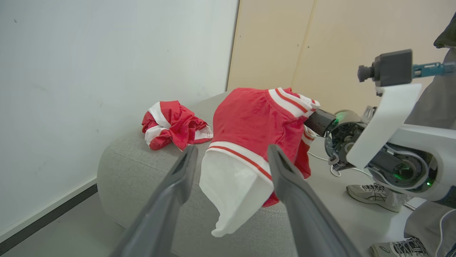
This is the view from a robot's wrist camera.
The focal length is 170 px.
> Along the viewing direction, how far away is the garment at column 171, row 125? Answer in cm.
43.5 centimetres, roughly.
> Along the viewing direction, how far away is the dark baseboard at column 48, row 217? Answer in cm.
53.2 centimetres, roughly.
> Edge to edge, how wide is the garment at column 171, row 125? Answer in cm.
Looks like 17.0 centimetres.
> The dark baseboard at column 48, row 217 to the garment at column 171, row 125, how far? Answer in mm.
roughly 545 millimetres
